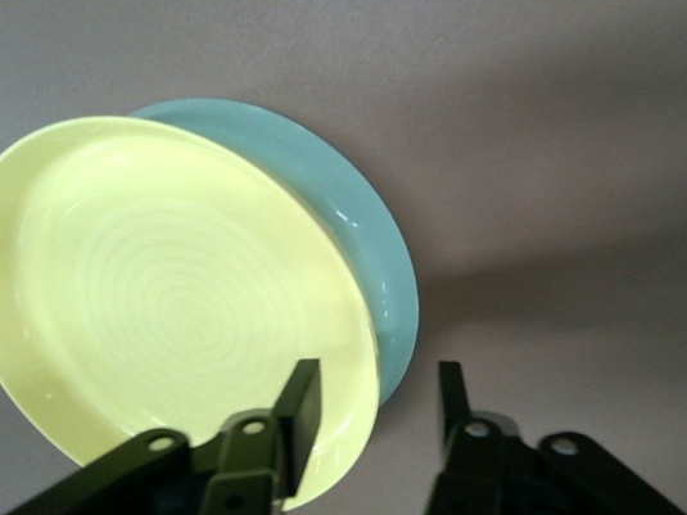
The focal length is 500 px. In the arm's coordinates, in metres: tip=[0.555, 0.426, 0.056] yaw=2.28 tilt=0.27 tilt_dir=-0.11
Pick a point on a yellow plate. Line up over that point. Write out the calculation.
Yellow plate: pixel (170, 281)
Where the gripper would land: (412, 311)
Gap right in the picture ≈ -0.111 m
Gap up in the picture ≈ 0.009 m
Picture right, in the arm's axes = (cos(yaw), sin(yaw)) = (cos(2.28), sin(2.28)) = (-0.651, 0.759)
Picture up, in the arm's axes = (-sin(yaw), cos(yaw)) = (-0.759, -0.651)
Move = gap right × picture right + gap up × picture up = -0.111 × (-0.651, 0.759) + 0.009 × (-0.759, -0.651) = (0.065, -0.090) m
Target = tip + move = (0.555, 0.426) + (0.065, -0.090) = (0.620, 0.336) m
Length of the move = √(0.065² + (-0.090)²) = 0.111 m
Lined up before moving (within 0.02 m)? 0.111 ≥ 0.02, so no
